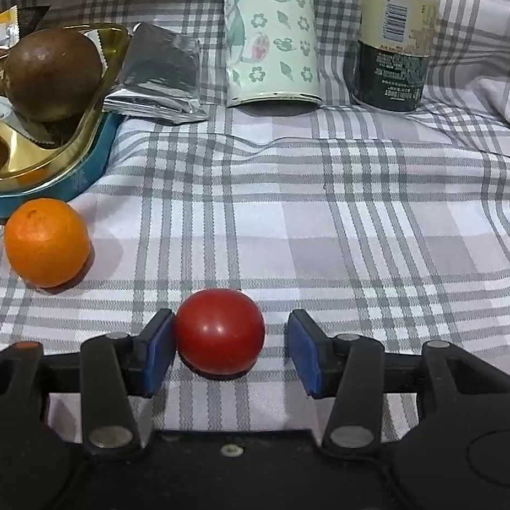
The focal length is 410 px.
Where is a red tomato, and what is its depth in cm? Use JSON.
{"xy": [218, 332], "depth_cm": 13.8}
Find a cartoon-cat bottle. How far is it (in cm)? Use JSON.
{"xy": [271, 5], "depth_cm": 23.6}
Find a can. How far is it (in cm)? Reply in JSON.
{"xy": [397, 44], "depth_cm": 24.7}
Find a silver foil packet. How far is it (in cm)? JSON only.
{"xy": [161, 75], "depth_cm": 25.7}
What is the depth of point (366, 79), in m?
0.275
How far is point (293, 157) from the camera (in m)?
0.222
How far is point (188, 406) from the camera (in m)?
0.143
